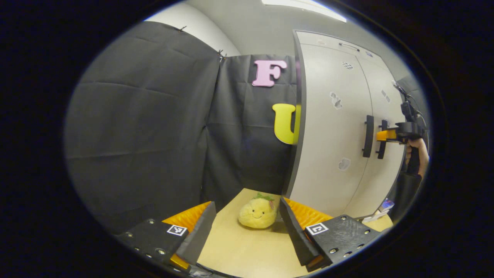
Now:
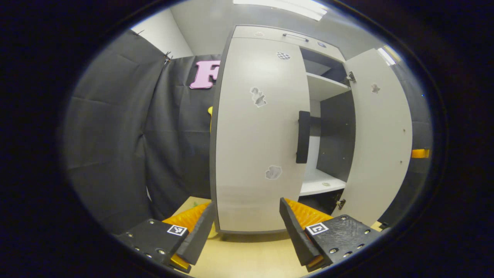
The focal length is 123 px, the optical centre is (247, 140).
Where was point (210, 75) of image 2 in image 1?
[270, 74]
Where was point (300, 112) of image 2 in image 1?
[367, 116]
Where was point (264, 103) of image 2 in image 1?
[340, 106]
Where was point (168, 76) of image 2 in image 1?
[227, 73]
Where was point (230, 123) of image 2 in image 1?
[316, 121]
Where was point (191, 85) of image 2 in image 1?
[253, 83]
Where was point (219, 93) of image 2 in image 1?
[305, 96]
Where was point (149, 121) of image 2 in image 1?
[211, 114]
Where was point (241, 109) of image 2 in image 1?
[324, 110]
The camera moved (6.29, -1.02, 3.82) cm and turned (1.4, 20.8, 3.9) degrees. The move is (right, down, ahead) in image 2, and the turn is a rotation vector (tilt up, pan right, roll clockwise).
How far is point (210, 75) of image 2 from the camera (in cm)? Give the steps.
Same point in image 1: (270, 74)
Lens distortion: too large to triangulate
Estimated depth ≈ 41.9 cm
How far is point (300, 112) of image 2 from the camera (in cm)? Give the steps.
Same point in image 1: (367, 116)
Lens distortion: too large to triangulate
Estimated depth ≈ 14.6 cm
